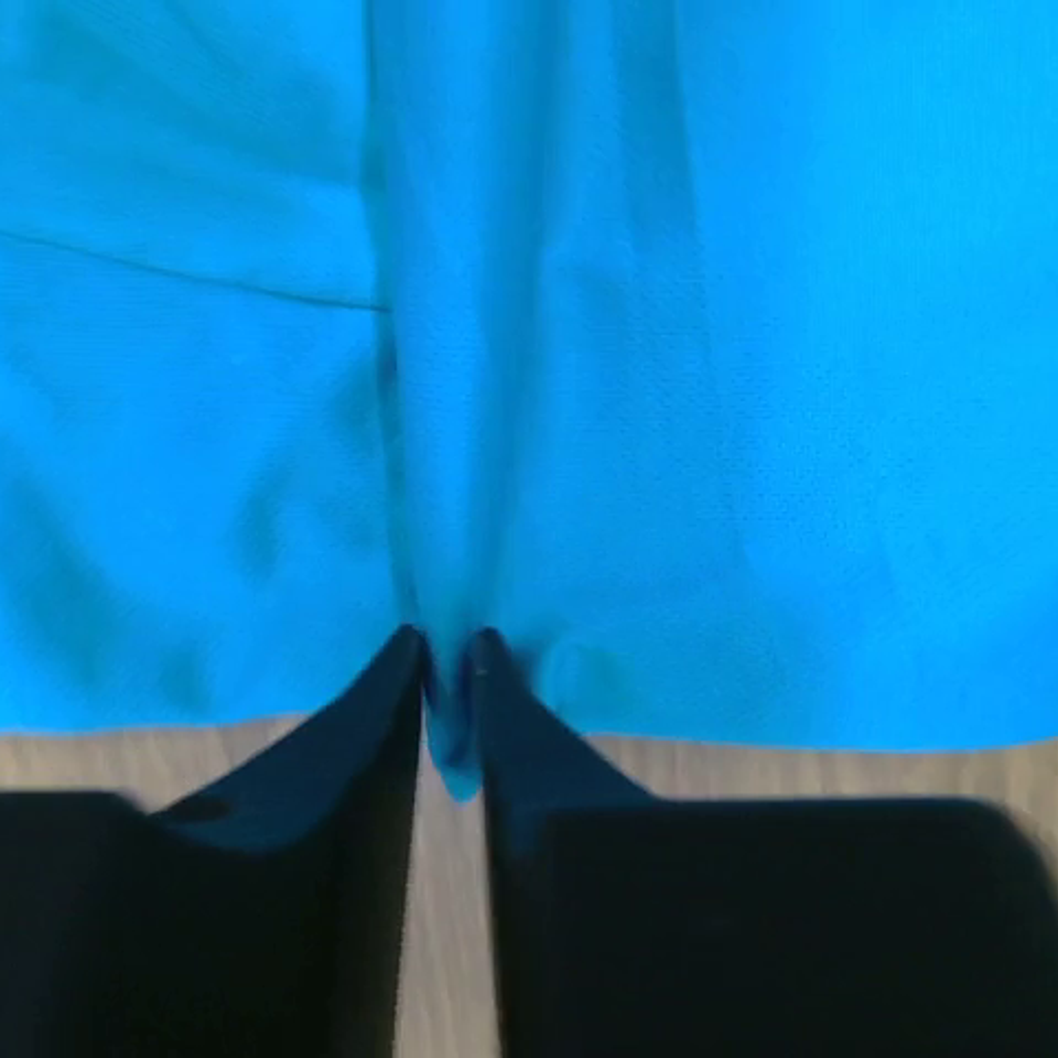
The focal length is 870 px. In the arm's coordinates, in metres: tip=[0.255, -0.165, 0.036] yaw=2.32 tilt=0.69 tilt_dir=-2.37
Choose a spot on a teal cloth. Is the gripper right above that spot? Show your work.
Teal cloth: pixel (763, 331)
Spot straight below the gripper: (452, 614)
Error right in the picture ≈ 0.058 m
Error up in the picture ≈ 0.051 m
Picture right, in the arm's axes = (cos(yaw), sin(yaw)) = (cos(2.32), sin(2.32)) = (-0.681, 0.732)
Picture up, in the arm's axes = (-sin(yaw), cos(yaw)) = (-0.732, -0.681)
Move = error right × picture right + error up × picture up = 0.058 × (-0.681, 0.732) + 0.051 × (-0.732, -0.681) = (-0.077, 0.008) m
New position = tip + move = (0.255, -0.165) + (-0.077, 0.008) = (0.178, -0.157) m
Length of the move = √((-0.077)² + 0.008²) = 0.077 m
Lined up (within 0.02 m)? 0.077 ≥ 0.02, so no
